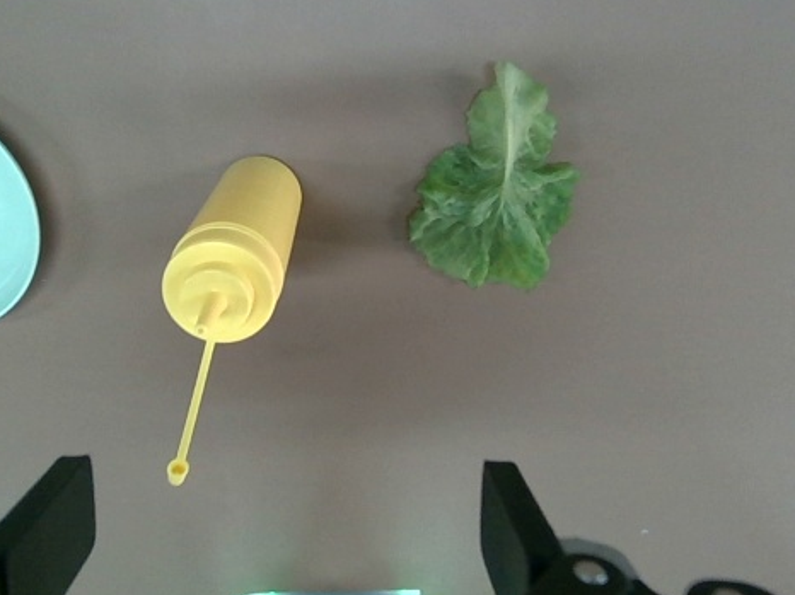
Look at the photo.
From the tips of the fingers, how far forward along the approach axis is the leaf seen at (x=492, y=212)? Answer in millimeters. 328 millimeters.
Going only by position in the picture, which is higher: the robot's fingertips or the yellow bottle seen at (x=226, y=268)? The yellow bottle seen at (x=226, y=268).
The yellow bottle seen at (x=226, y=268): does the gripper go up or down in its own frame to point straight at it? Up.
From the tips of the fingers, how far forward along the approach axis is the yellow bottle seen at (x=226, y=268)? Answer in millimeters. 182 millimeters.
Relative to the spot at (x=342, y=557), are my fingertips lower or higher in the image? Higher.
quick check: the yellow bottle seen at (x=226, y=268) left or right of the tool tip Left.
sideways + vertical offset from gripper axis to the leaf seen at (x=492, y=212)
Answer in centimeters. 12.7 centimeters to the right; 4.0 centimeters up.
